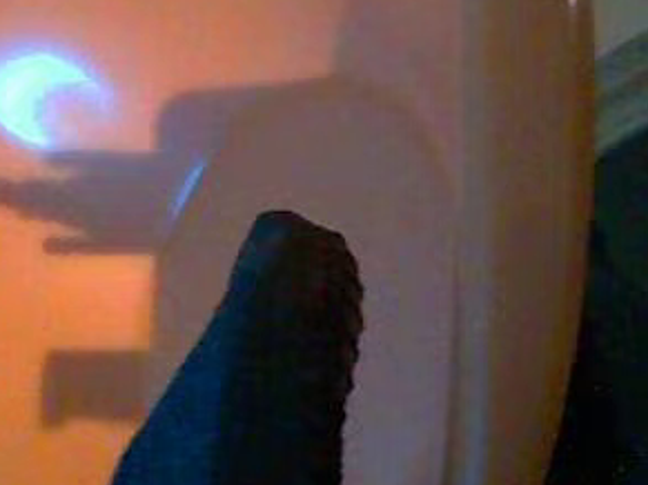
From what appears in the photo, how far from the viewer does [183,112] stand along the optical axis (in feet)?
0.677

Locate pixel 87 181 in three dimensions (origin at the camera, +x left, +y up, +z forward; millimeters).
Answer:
(56, 15, 215)

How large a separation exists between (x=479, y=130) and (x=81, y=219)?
16.3cm

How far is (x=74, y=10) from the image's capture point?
0.213 meters

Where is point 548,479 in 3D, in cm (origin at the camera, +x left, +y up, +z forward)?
(-1.7, -1.8, 6.7)

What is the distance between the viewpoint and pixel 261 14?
7.38 inches

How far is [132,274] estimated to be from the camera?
20.8 cm

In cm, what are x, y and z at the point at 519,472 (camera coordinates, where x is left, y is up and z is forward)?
(-1.4, -1.6, 6.4)

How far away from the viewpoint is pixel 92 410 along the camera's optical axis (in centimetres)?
19.8

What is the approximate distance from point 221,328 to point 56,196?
15.1 cm

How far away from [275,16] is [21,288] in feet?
0.291

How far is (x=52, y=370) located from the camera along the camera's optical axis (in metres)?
0.204

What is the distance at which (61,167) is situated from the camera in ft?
0.710

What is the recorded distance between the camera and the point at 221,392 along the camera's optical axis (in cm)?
6.7

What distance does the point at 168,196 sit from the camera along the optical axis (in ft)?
0.684

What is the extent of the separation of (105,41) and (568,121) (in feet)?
0.554
